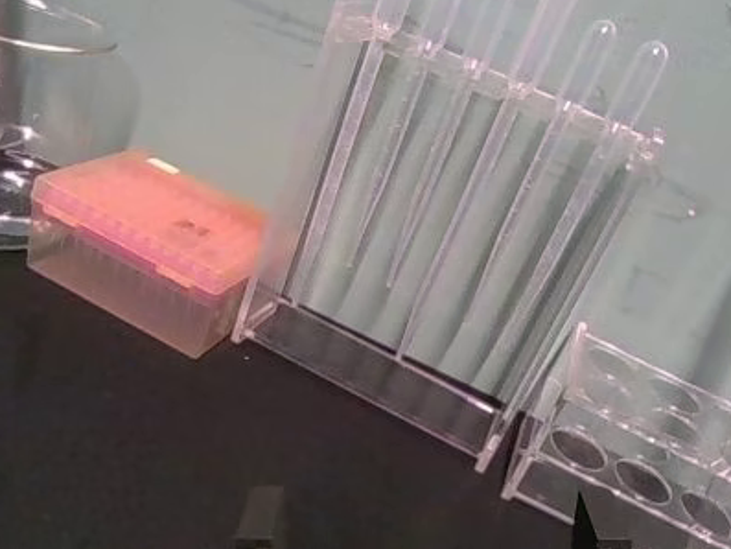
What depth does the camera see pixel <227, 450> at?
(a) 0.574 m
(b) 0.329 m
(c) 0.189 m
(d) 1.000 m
(b) 0.329 m
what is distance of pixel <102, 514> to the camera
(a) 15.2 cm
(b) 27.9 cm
(b) 27.9 cm
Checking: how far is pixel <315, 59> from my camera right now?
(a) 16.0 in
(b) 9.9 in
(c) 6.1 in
(a) 16.0 in
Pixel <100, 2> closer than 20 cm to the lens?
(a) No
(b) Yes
(a) No
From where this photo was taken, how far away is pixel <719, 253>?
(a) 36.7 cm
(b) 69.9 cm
(a) 36.7 cm
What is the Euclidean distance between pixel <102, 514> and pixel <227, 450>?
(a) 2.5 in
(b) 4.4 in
(a) 2.5 in
